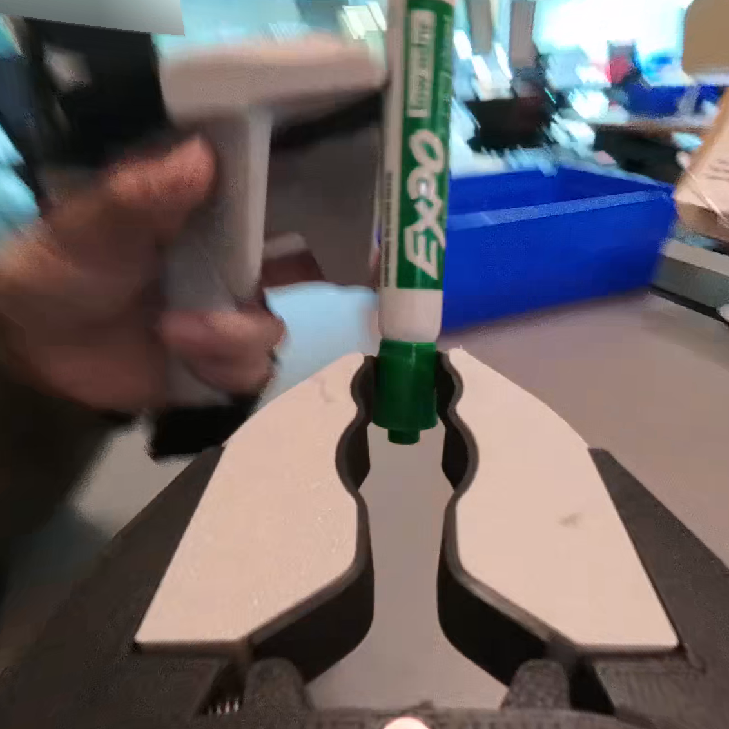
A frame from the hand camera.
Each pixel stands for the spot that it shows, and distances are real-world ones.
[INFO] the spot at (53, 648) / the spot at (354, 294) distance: 54.1 centimeters
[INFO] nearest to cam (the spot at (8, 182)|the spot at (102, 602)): The spot at (102, 602)
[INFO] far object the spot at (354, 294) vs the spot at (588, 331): The spot at (354, 294)
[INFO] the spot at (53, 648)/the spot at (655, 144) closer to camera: The spot at (53, 648)
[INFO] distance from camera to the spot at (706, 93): 192.1 centimeters
